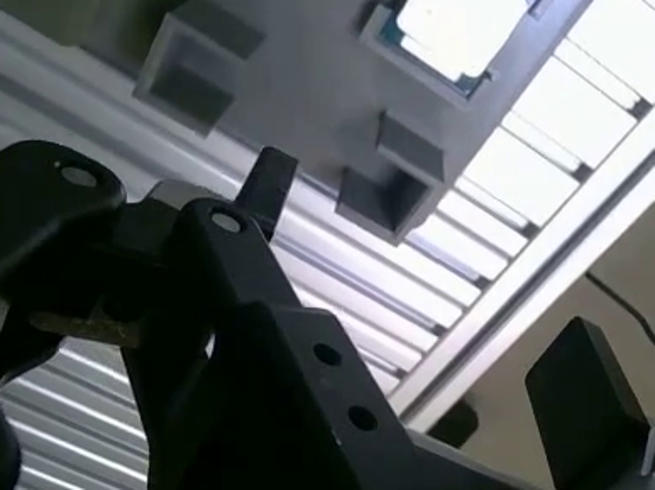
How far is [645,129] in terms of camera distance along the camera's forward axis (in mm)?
303

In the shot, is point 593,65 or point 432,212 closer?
point 593,65

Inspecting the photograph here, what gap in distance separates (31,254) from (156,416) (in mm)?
29

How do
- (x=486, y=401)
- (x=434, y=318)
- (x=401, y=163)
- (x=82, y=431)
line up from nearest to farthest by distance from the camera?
1. (x=401, y=163)
2. (x=434, y=318)
3. (x=82, y=431)
4. (x=486, y=401)

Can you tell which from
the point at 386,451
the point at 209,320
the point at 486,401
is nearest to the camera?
the point at 386,451

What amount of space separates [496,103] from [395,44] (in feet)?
0.18

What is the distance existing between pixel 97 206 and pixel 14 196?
0.01 meters

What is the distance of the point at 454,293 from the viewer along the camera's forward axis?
0.36 meters

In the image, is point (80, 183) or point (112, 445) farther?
point (112, 445)

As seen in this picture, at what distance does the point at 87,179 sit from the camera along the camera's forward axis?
0.10 m

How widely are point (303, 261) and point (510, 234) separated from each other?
11.0 cm

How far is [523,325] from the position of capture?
36.6cm

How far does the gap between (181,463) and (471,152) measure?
0.25 meters

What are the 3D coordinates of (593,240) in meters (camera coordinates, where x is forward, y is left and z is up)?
(0.334, -0.138, 0.002)

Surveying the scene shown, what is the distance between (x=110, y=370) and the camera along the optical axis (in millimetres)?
422

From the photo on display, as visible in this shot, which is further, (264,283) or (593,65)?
(593,65)

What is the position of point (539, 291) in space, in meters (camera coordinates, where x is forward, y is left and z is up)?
(0.353, -0.115, -0.025)

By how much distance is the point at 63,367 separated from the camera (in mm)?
423

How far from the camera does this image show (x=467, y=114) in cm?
30.3

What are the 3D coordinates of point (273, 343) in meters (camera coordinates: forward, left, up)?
(0.081, 0.006, -0.012)

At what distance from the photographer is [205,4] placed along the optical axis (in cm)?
29.1

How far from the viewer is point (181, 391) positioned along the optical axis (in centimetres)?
9.6

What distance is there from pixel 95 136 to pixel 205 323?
0.27 metres
